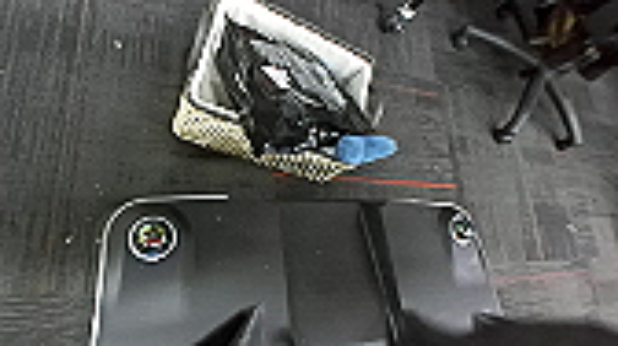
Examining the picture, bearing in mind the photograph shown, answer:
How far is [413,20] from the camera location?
1202 mm

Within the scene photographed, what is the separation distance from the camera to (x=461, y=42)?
1236mm

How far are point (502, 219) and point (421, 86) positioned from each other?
20.97 inches

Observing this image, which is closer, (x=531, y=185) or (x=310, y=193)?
(x=310, y=193)

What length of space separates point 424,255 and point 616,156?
1687mm

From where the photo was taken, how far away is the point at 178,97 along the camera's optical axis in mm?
754

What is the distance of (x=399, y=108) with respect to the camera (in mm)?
1055

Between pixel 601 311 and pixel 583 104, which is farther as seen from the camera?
pixel 583 104

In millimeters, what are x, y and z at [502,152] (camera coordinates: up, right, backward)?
(110, 734, -1221)

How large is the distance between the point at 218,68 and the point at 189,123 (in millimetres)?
126

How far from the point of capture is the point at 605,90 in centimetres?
175.8

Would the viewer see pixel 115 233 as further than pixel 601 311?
No

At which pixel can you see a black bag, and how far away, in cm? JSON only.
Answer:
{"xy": [285, 97], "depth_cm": 53.6}

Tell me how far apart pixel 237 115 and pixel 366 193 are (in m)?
0.45

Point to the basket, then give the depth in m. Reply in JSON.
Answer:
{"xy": [215, 138], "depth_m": 0.693}

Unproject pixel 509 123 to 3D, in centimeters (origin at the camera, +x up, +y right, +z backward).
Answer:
(21.2, 73.6, -118.0)

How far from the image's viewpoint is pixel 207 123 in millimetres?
642

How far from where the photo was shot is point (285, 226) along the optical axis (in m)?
0.54

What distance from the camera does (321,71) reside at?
2.409 ft
